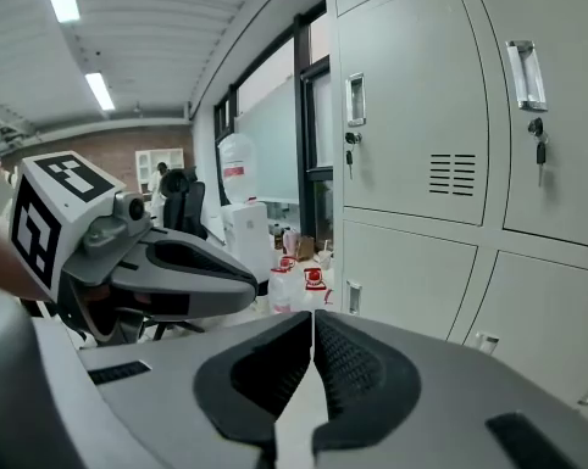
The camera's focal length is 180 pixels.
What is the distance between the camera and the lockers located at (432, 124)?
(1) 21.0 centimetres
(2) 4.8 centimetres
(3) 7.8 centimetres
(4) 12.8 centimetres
1
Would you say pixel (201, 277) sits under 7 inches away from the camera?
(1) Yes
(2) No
1
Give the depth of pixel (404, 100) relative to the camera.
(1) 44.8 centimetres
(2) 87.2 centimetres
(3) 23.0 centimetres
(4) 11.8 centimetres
3
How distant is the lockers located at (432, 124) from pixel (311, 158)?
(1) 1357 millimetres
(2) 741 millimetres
1
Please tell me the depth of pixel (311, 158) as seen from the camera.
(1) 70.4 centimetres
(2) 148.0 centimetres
2
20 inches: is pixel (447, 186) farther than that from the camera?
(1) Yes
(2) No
2
